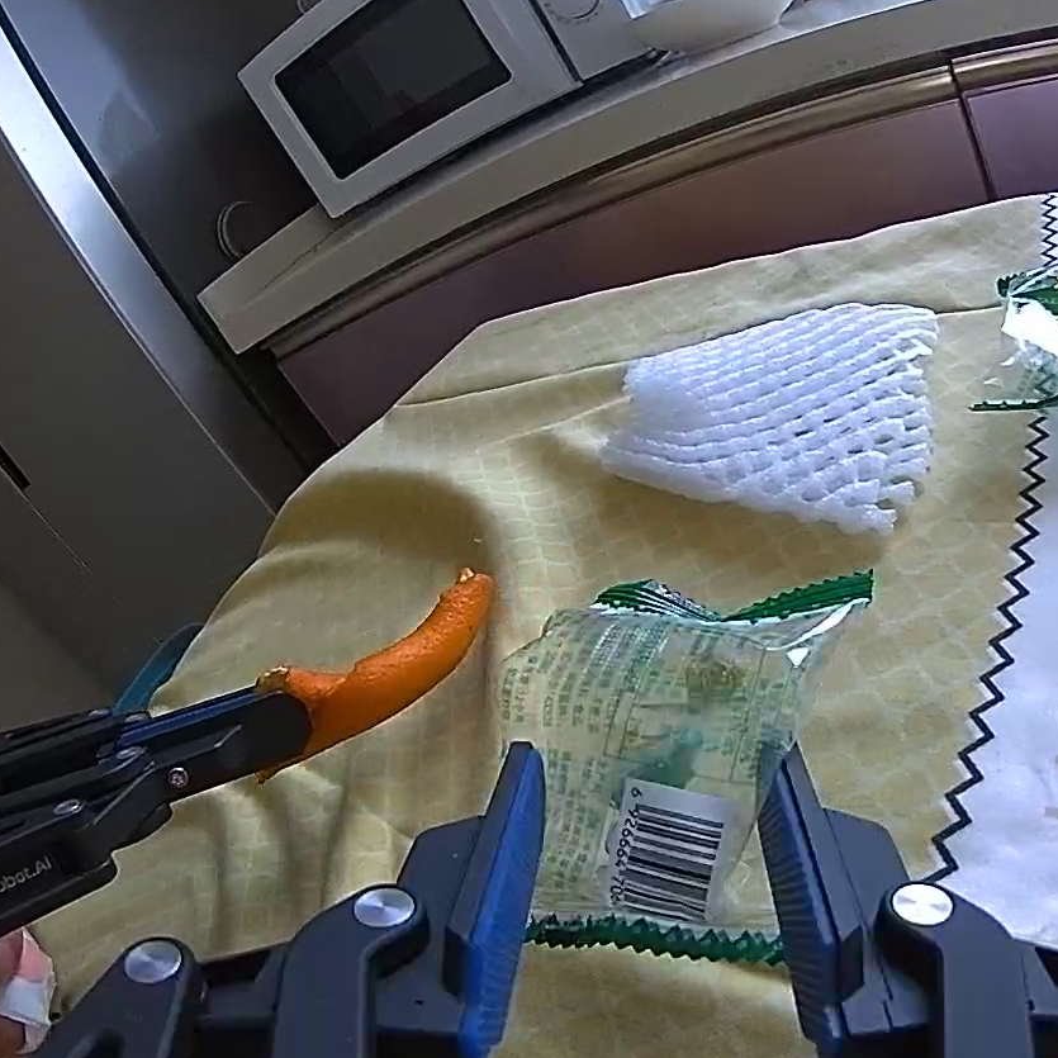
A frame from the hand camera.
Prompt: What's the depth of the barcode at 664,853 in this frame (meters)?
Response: 0.110

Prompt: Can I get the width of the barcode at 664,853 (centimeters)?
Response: 1.6

